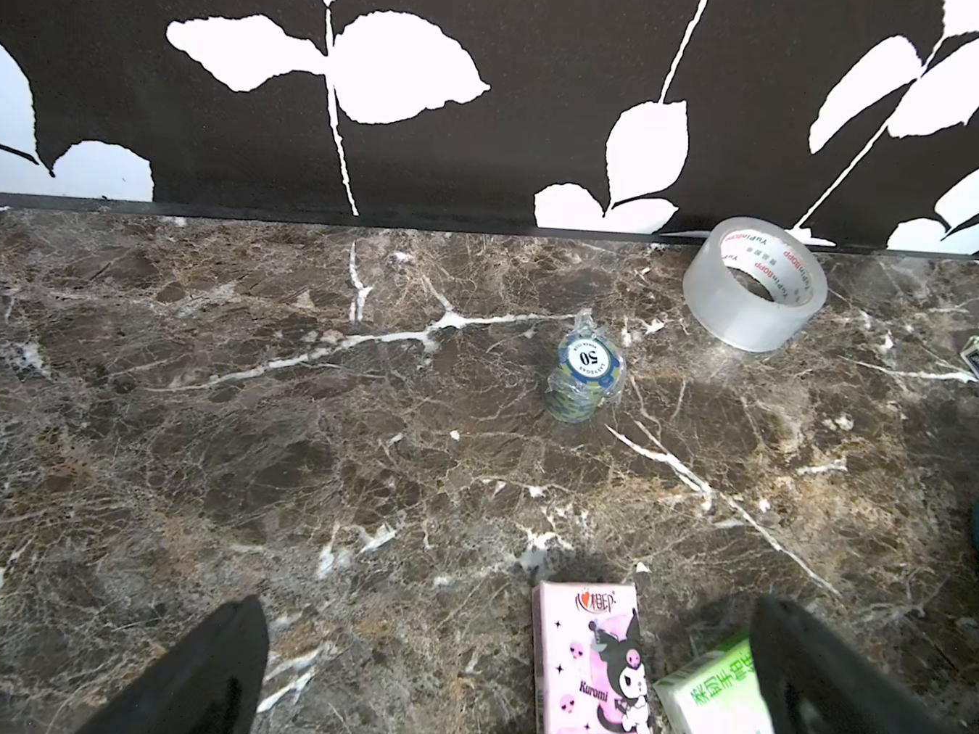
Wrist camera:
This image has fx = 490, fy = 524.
* **the translucent grey tape roll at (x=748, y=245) horizontal offset from tool tip (cm; positive means right):** 20.1
* **remaining stroke from the jaw tips to the translucent grey tape roll (cm):** 35.1
